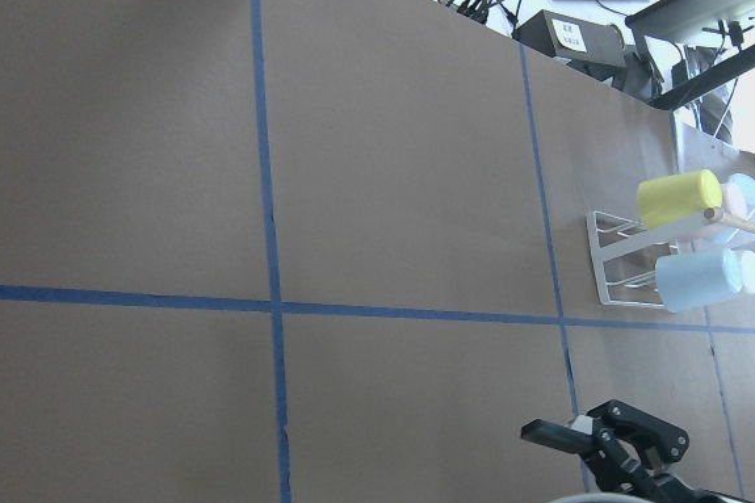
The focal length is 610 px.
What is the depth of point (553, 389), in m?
0.731
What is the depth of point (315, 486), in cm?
50.6
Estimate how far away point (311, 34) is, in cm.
61.5
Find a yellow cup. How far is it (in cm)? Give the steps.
Pixel: (671, 198)
Edge pixels: (672, 176), (685, 216)
Size in the image = √((685 − 672)² + (216 − 176)²) = 42 px
True size ≈ 5.5 cm
Depth = focal length × true size ÷ size in the image = 610 × 5.5 ÷ 42 = 79.9 cm
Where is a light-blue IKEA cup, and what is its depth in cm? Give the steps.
Pixel: (697, 279)
Edge pixels: (695, 252), (703, 304)
Size in the image = √((703 − 695)² + (304 − 252)²) = 53 px
True size ≈ 6.8 cm
Depth = focal length × true size ÷ size in the image = 610 × 6.8 ÷ 53 = 78.3 cm
